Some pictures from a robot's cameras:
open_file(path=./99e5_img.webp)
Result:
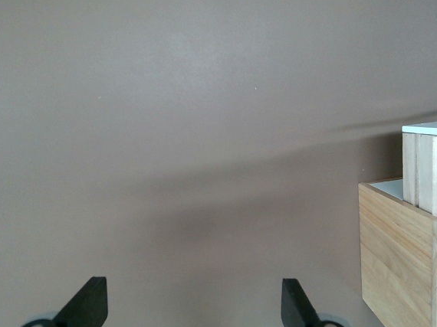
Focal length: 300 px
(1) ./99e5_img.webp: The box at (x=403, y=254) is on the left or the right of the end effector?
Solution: right
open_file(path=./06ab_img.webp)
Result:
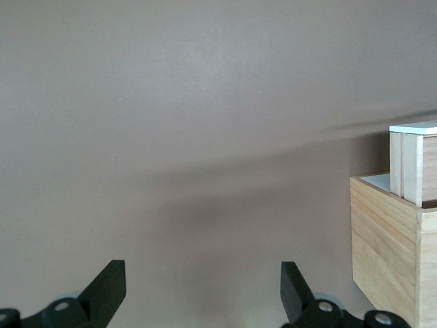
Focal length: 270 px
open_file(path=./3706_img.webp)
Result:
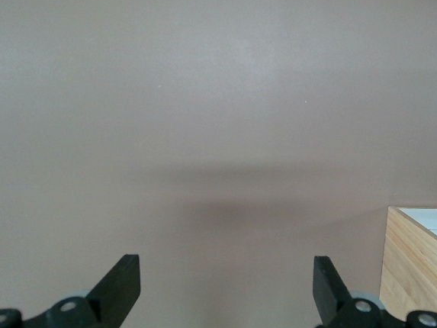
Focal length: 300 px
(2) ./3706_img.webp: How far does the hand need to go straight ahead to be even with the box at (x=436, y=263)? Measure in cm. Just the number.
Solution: 26.0
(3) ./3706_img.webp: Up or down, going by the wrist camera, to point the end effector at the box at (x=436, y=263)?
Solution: down
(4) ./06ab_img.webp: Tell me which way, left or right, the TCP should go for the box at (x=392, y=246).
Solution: right
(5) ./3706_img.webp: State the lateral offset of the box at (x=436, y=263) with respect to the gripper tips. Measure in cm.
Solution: 29.1 right
